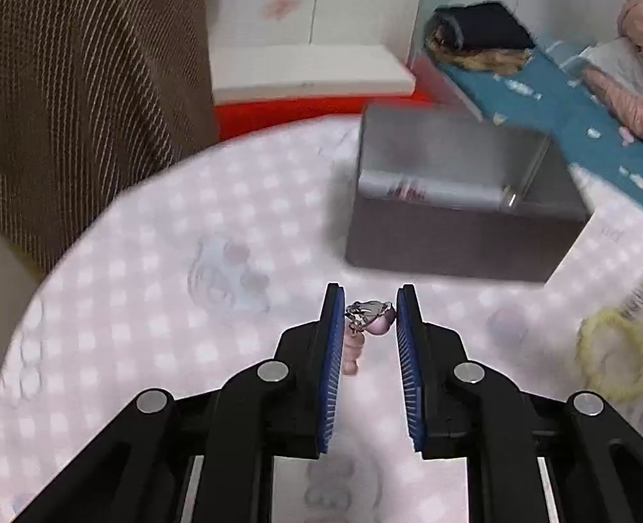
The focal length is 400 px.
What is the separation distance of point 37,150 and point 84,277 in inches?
19.31

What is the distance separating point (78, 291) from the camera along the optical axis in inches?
8.80

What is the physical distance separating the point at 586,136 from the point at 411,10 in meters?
0.751

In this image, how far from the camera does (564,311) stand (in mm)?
230

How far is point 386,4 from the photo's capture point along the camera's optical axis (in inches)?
44.60

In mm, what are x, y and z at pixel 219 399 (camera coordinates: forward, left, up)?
(76, 21, -29)

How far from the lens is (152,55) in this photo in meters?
0.526

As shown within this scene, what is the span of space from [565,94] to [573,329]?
1215 mm

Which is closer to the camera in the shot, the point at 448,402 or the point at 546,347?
the point at 448,402

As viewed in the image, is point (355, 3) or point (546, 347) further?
point (355, 3)

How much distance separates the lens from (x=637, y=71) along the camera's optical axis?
89.1 centimetres

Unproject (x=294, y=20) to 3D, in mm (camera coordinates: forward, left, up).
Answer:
(1141, 110, 792)

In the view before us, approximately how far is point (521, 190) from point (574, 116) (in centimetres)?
98.5

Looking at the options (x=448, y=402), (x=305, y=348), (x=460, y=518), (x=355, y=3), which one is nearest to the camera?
(x=448, y=402)

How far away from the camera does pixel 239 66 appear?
1075 millimetres

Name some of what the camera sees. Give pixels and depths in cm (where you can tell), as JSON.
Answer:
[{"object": "brown dotted cover", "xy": [60, 54], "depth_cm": 41.4}, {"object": "yellow bead bracelet", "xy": [611, 352]}, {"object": "open grey box", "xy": [466, 202]}, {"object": "round table", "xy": [144, 298], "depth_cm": 22.6}, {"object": "silver clasp", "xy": [369, 318], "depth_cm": 13.4}]

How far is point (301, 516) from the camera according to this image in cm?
15.8

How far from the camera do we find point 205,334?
21.6 centimetres
